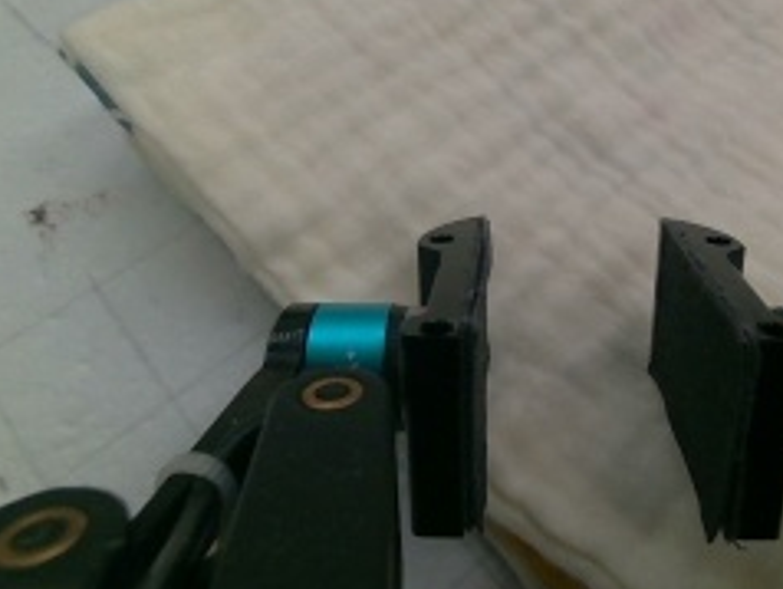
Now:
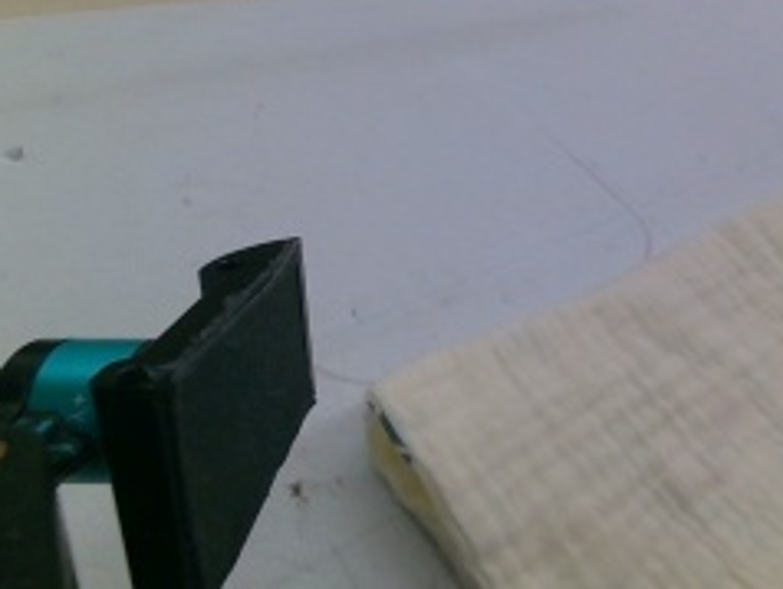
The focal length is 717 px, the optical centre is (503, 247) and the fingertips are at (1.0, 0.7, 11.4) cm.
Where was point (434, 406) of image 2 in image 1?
[173, 49]
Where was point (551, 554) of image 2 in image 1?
[382, 238]
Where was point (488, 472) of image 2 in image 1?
[271, 134]
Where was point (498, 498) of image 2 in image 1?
[288, 168]
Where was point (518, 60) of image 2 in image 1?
out of view
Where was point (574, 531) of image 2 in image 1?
[417, 203]
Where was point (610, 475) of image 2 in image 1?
[478, 124]
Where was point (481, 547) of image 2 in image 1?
[260, 238]
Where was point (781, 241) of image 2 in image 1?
out of view
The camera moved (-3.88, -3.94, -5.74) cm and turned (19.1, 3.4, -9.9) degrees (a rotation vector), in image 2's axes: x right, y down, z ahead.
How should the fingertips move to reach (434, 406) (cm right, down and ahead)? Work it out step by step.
Same point in image 1: (173, 49)
Lens distortion: small
With the camera's turn undone = (173, 49) rotated by (-19.1, -3.4, 9.9) degrees = (155, 234)
Disparity in x = 155 − 434 = -279 px
Pixels from centre = 155 − 503 = -348 px
Depth = (focal length × move right − pixels from centre × move ahead) / disparity = (717 × (-3.88) − (-348) × (-5.74)) / (-279) = (-2781.96 − 1997.52) / (-279) = -4779.48 / (-279) = 17.1 cm
Right of the camera = (x − centre x) × depth / focal length = (434 − 503) × 17.1 / 717 = -1.6 cm
Down from the camera = (y − centre y) × depth / focal length = (406 − 247) × 17.1 / 717 = 3.8 cm
Offset = (right, down, depth) − fingertips = (-1.6, 3.8, 17.1) − (1.0, 0.7, 11.4) = (-2.6, 3.1, 5.7) cm
If I closed now, would that point be between the fingertips? no
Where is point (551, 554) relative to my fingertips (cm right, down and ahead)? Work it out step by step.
Same point in image 1: (382, 238)
Lens distortion: small
With the camera's turn undone = (382, 238) rotated by (-19.1, -3.4, 9.9) degrees = (313, 459)
Disparity in x = 313 − 551 = -238 px
Pixels from centre = 313 − 503 = -190 px
Depth = (focal length × move right − pixels from centre × move ahead) / disparity = (717 × (-3.88) − (-190) × (-5.74)) / (-238) = (-2781.96 − 1090.6) / (-238) = -3872.56 / (-238) = 16.3 cm
Right of the camera = (x − centre x) × depth / focal length = (551 − 503) × 16.3 / 717 = 1.1 cm
Down from the camera = (y − centre y) × depth / focal length = (554 − 247) × 16.3 / 717 = 7.0 cm
Offset = (right, down, depth) − fingertips = (1.1, 7.0, 16.3) − (1.0, 0.7, 11.4) = (0.1, 6.3, 4.9) cm
If I closed now, would that point be between the fingertips? no
